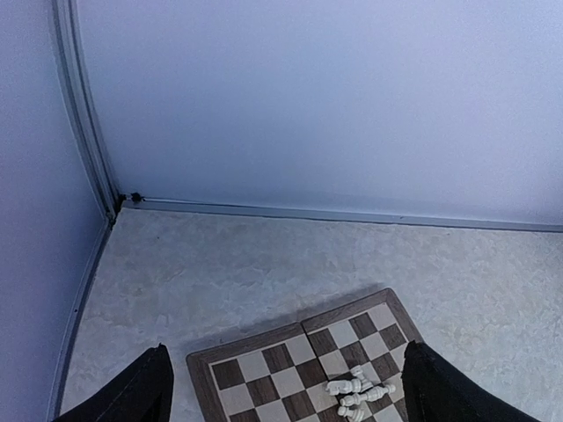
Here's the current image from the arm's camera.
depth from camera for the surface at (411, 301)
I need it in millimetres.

431

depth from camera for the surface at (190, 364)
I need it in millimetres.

312

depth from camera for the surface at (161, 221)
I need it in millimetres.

477

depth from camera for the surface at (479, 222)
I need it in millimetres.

575

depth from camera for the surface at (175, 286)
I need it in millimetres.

405

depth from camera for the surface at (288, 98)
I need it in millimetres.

388

